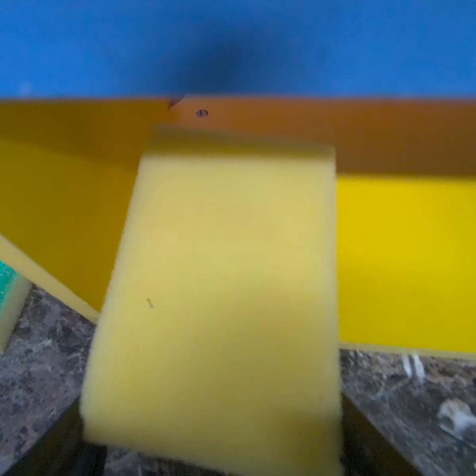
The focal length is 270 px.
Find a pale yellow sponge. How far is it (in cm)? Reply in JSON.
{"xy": [218, 288], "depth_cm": 7.8}
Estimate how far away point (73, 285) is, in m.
0.10
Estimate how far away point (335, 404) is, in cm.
6.8
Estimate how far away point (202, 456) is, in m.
0.07
